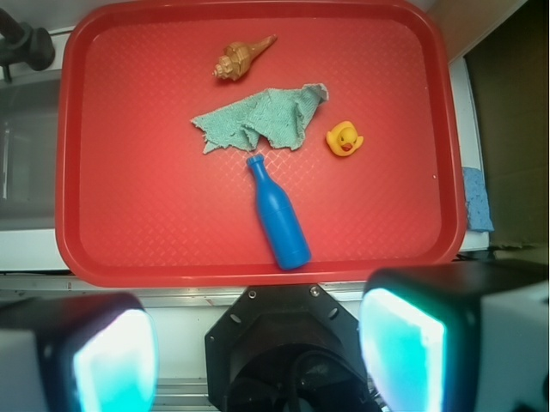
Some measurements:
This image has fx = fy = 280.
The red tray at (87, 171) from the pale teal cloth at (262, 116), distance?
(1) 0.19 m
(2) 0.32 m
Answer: (1) 0.19 m
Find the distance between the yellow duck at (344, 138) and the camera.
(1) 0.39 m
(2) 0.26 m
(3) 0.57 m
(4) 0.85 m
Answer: (2) 0.26 m
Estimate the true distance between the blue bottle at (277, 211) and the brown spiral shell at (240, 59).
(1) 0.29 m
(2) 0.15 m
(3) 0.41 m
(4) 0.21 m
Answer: (2) 0.15 m
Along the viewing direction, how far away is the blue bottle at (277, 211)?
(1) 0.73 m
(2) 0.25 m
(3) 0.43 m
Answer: (2) 0.25 m
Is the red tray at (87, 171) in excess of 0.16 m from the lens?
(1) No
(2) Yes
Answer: (2) Yes
